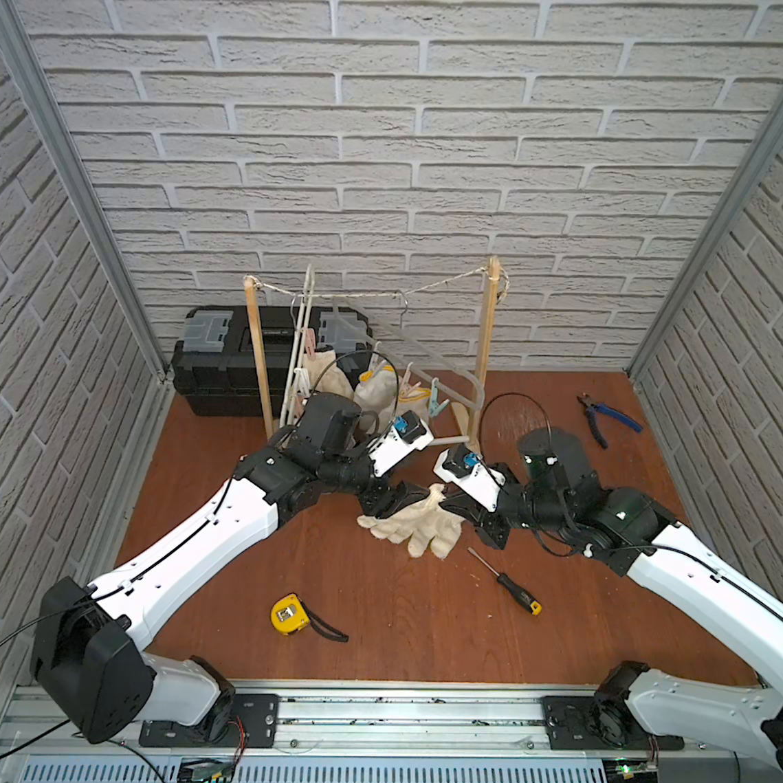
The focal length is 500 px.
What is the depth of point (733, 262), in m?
0.94
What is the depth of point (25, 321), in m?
0.78
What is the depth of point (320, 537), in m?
0.95
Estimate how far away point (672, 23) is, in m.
0.73
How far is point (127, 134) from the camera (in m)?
0.85
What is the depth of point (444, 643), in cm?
83.3
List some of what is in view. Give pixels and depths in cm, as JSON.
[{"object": "yellow tape measure", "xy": [289, 613], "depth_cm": 83.2}, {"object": "blue handled pliers", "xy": [592, 408], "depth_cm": 114.7}]
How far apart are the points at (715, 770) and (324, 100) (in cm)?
117.8
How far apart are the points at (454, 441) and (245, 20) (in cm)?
82.0
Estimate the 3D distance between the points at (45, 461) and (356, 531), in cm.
55.1
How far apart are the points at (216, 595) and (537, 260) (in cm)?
91.3
